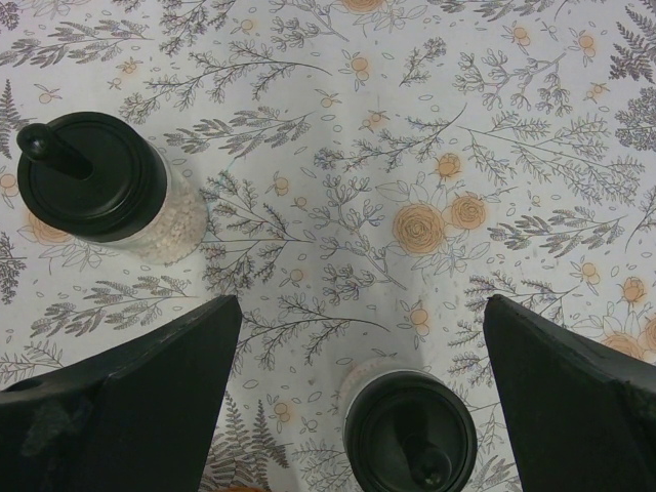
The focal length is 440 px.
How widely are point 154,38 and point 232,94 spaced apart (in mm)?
76

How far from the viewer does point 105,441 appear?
7.7 centimetres

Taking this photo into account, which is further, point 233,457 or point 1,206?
point 1,206

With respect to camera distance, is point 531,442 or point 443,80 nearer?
point 531,442

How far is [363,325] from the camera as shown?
1.047 ft

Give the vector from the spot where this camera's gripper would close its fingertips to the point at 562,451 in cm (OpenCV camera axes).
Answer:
(3.7, 2.3, -6.2)

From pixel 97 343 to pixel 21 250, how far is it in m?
0.086

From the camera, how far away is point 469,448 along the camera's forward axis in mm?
202

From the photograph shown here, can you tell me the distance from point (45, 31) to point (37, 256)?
6.83 inches

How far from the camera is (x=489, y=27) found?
359mm

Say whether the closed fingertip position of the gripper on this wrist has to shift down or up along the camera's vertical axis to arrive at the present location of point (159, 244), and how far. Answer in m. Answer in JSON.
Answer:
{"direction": "up", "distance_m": 0.021}

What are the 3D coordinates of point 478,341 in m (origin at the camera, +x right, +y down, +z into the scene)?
(0.111, 0.071, 0.318)

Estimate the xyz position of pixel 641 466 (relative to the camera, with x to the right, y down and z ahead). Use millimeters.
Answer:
(46, 33, 61)

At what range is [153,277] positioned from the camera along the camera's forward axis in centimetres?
32.4

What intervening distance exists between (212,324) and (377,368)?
0.195 metres

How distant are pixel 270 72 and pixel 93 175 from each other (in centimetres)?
17.8

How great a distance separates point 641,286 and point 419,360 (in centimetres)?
18.5

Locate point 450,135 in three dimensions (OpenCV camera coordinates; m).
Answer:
(0.097, -0.087, 0.343)

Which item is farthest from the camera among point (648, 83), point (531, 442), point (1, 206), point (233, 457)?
point (648, 83)

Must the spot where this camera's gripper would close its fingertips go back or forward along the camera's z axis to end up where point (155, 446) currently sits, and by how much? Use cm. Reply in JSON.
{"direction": "back", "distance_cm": 5.5}

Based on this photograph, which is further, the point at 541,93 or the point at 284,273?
the point at 541,93

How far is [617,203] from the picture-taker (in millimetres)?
335

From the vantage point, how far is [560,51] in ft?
1.169

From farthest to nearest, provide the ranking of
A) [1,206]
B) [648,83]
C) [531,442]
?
[648,83] > [1,206] > [531,442]

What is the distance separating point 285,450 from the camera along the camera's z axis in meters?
0.305

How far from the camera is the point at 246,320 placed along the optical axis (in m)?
0.319

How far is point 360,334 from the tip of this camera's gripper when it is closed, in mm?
175
